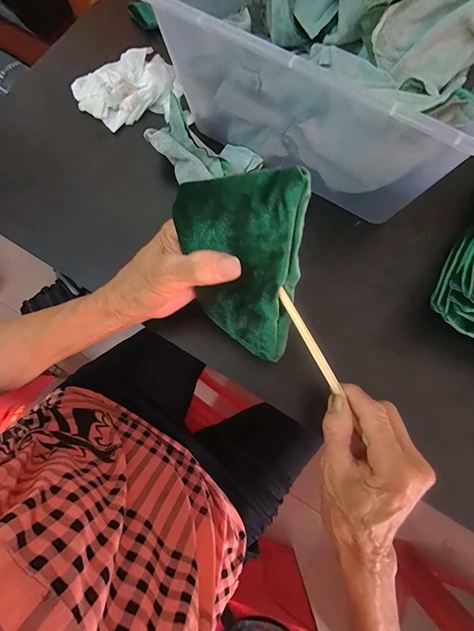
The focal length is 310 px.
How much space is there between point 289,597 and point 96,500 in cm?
68.0

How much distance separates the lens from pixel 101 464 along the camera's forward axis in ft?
1.048

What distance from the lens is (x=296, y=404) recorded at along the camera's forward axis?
1.006 ft

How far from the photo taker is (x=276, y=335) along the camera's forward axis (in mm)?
248

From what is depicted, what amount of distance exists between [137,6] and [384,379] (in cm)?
54.6

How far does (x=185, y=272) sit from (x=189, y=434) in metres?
0.390

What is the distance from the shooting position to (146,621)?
217 millimetres

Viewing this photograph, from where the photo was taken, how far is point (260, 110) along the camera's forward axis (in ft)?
0.939

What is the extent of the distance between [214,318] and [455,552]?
122.3cm

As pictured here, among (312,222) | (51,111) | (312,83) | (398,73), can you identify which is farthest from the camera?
(51,111)

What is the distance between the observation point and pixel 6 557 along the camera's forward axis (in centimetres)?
17.8

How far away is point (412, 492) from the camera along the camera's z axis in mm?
211

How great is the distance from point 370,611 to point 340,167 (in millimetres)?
349

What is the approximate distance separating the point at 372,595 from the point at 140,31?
0.679 meters

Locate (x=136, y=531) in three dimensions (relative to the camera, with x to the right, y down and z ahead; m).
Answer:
(-0.089, 0.192, 0.280)

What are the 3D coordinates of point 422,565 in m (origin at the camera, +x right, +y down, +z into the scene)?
(0.500, 0.676, 0.848)

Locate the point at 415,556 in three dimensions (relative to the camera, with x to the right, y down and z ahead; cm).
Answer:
(50.1, 67.7, 88.1)

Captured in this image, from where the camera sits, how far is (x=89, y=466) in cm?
30.2

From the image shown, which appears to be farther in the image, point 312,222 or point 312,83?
point 312,222

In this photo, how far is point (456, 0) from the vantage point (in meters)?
0.255

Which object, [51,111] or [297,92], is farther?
[51,111]

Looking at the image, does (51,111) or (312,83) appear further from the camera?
(51,111)

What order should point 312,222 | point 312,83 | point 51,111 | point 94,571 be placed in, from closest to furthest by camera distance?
point 94,571
point 312,83
point 312,222
point 51,111
